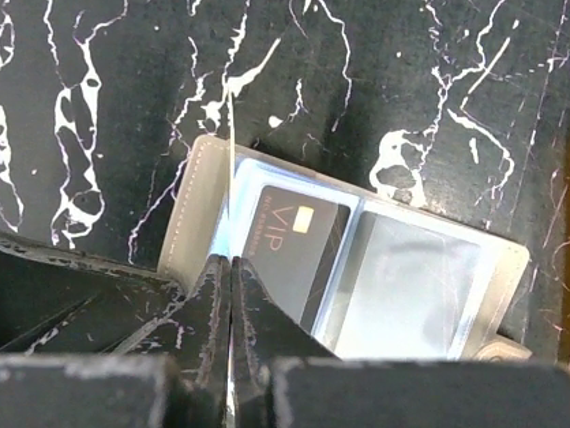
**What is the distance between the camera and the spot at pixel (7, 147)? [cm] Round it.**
27

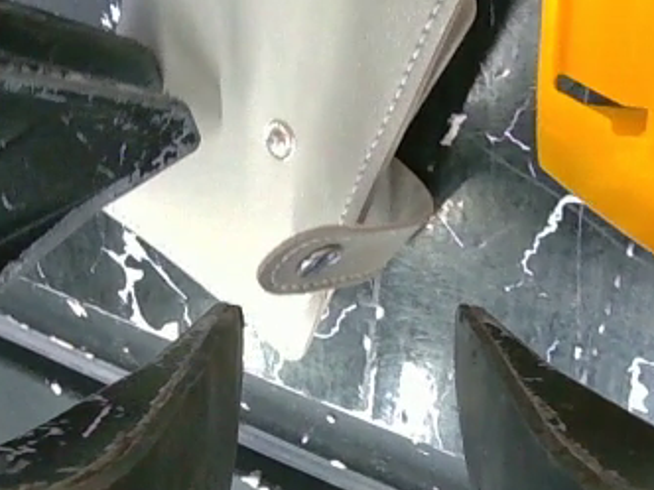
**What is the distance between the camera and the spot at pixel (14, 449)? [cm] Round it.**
8

